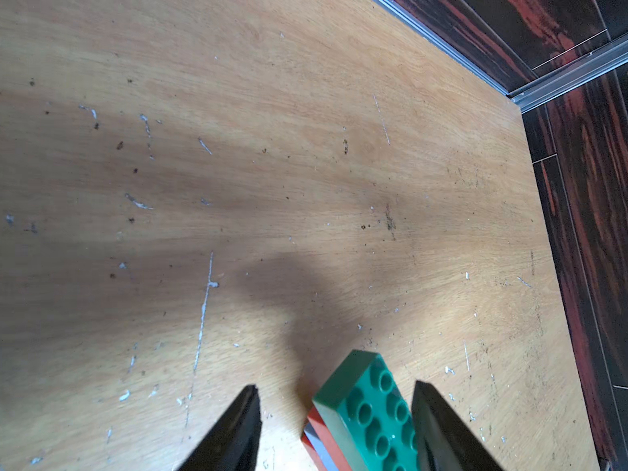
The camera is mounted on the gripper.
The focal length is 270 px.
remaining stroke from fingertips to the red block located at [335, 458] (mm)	18
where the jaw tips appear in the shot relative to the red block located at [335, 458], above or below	above
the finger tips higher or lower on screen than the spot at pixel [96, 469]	higher
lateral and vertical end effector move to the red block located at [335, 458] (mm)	2 to the right and 73 down
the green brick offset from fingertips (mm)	14 to the right, 30 down and 16 forward
